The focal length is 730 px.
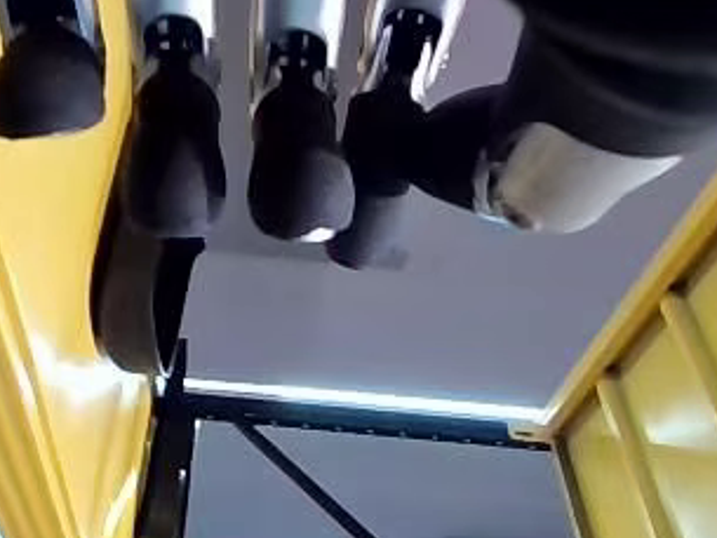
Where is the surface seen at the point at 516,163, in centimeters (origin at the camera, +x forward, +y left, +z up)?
(9.9, -2.0, 1.4)

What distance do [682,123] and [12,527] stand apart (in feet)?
1.43

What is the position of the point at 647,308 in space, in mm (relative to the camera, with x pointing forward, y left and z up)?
(1227, -430, -59)

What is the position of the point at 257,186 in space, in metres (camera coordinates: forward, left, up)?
(0.108, 0.015, 0.012)

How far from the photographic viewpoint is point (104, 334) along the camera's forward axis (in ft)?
1.50

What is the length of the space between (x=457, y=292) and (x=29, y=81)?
134.6cm

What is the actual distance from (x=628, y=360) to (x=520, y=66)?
131.0 cm

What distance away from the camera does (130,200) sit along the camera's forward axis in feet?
0.36

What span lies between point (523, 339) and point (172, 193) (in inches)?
58.44

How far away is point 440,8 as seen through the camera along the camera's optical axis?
0.13 meters

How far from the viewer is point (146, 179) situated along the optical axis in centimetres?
10.7

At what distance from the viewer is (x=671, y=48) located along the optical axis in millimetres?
69

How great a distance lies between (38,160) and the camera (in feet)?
0.95

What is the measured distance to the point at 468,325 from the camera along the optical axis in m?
1.50

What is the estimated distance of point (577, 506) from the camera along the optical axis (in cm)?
144.8

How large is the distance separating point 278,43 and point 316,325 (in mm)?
1385

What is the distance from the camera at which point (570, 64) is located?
0.08 m
